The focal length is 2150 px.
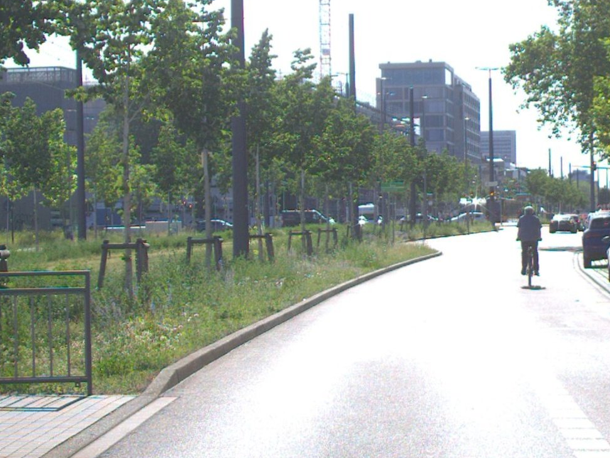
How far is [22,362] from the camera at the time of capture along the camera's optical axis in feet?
62.4

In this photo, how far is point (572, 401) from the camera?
16.8 m

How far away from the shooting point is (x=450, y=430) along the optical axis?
47.5ft

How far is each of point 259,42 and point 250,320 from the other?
62.3 ft

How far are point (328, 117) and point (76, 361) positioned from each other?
42.6m

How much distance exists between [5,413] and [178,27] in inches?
614

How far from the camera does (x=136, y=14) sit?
30447mm

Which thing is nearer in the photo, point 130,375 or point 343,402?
point 343,402

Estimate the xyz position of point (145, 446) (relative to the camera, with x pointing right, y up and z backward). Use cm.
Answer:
(-99, -135, -1350)

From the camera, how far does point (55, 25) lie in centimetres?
2027

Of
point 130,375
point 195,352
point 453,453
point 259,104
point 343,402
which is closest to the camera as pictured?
point 453,453

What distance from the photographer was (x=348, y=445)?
13.5 metres

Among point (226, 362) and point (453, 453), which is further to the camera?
point (226, 362)

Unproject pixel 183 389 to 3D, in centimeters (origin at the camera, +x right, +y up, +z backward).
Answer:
(-98, -129, -1744)

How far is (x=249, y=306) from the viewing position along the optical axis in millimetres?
29066

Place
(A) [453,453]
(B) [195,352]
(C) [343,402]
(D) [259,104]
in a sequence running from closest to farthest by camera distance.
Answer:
(A) [453,453] → (C) [343,402] → (B) [195,352] → (D) [259,104]

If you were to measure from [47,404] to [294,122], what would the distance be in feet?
116

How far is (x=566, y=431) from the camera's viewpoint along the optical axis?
47.5 feet

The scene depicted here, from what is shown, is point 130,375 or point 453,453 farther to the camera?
point 130,375

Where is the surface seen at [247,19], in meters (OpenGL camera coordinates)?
(-1.08, 3.86, -40.13)

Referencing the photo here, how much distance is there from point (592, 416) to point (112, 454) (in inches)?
159

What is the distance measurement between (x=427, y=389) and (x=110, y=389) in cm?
267

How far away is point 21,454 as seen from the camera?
12.9m
